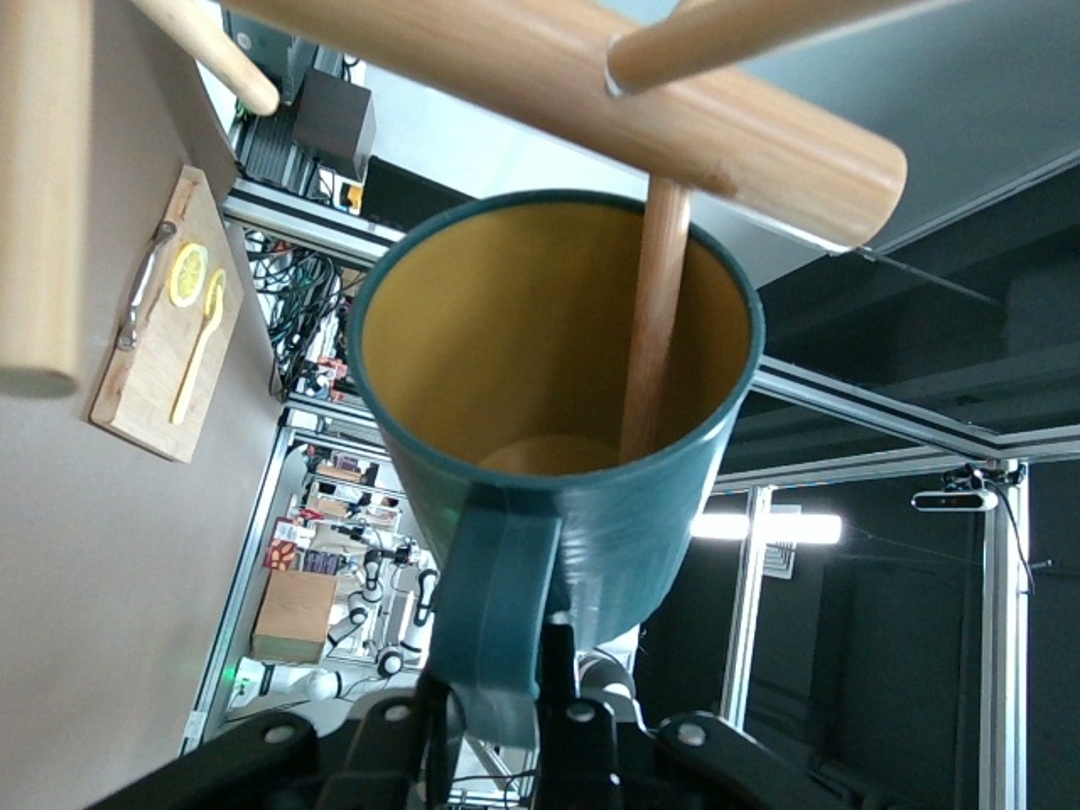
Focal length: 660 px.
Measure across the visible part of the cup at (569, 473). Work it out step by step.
Real span ≈ 6.9 cm
Edges: (364, 395), (690, 519)
Span in pixels = √((690 − 364)² + (519 − 395)²) = 349 px
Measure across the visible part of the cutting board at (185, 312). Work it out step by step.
Real span ≈ 24.2 cm
Edges: (138, 443), (220, 220)
Span in pixels = √((220 − 138)² + (443 − 220)²) = 238 px
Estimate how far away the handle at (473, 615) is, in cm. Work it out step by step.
Real span ≈ 1.8 cm
Edges: (435, 611), (541, 623)
Span in pixels = √((541 − 435)² + (623 − 611)²) = 107 px
Depth = focal length × real span ÷ span in pixels = 660 × 1.8 ÷ 107 = 11.1 cm
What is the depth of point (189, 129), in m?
0.563
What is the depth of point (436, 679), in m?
0.121
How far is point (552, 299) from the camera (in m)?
0.170
